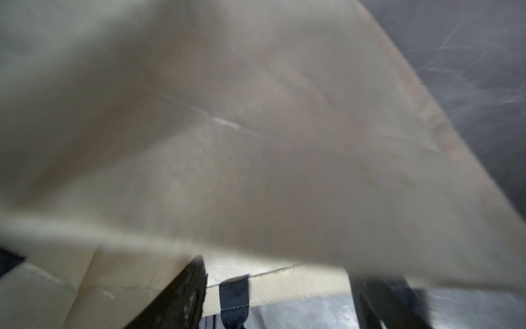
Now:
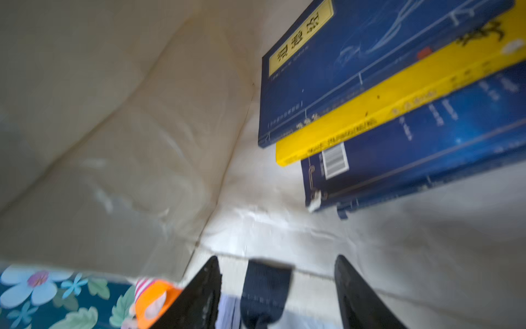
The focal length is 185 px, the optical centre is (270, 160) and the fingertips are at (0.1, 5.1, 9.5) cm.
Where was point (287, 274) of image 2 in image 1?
[245, 282]
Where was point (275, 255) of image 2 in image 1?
[236, 273]
